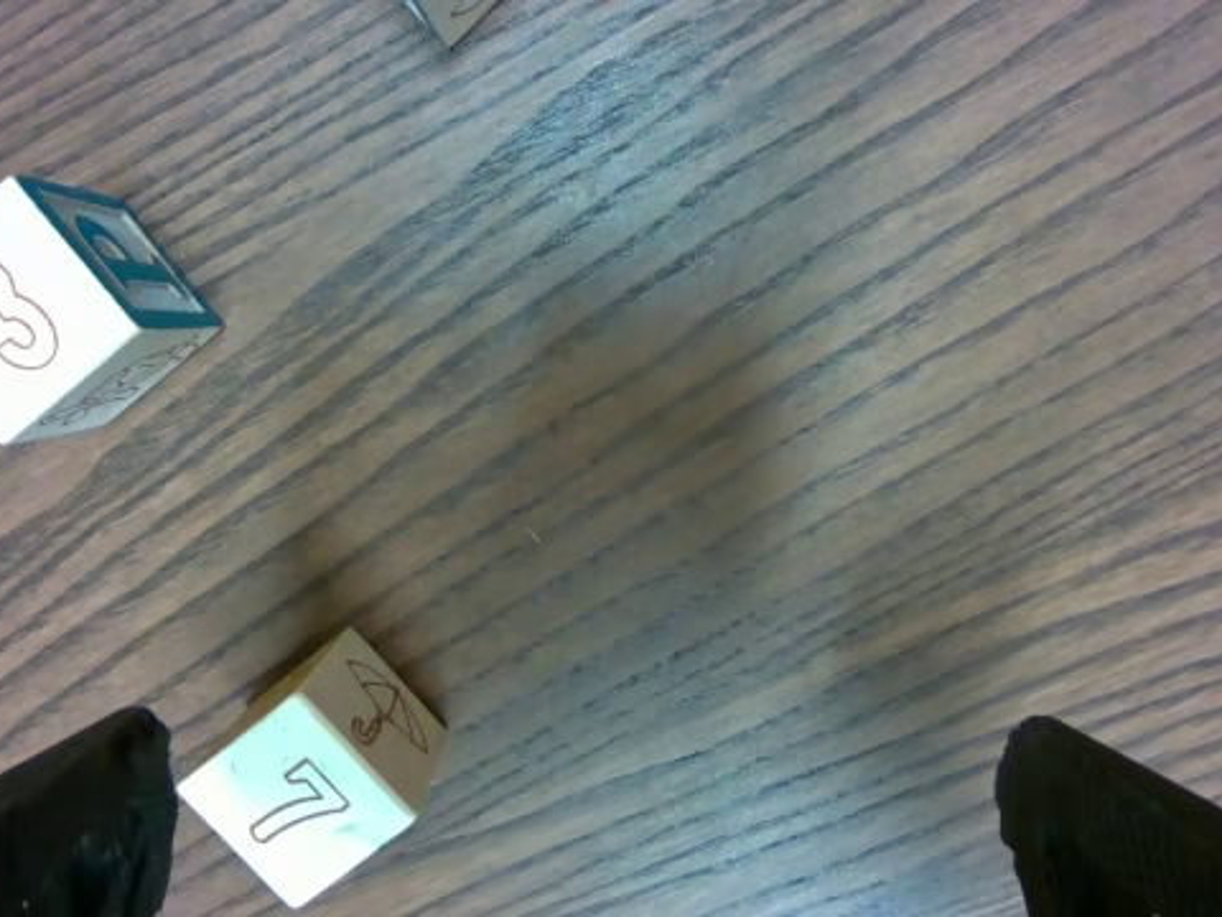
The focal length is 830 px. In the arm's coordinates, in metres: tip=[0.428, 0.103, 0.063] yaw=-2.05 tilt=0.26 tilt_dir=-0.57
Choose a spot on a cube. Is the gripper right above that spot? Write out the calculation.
Cube: pixel (44, 306)
Spot straight below the gripper: (598, 576)
Gap right in the picture ≈ -0.083 m
Gap up in the picture ≈ 0.051 m
Picture right, in the arm's axes = (cos(yaw), sin(yaw)) = (cos(-2.05), sin(-2.05)) = (-0.461, -0.887)
Picture up, in the arm's axes = (-sin(yaw), cos(yaw)) = (0.887, -0.461)
Move = gap right × picture right + gap up × picture up = -0.083 × (-0.461, -0.887) + 0.051 × (0.887, -0.461) = (0.084, 0.050) m
Goal = tip + move = (0.428, 0.103) + (0.084, 0.050) = (0.512, 0.153) m
Length of the move = √(0.084² + 0.050²) = 0.098 m
Lined up (within 0.02 m)? 0.098 ≥ 0.02, so no
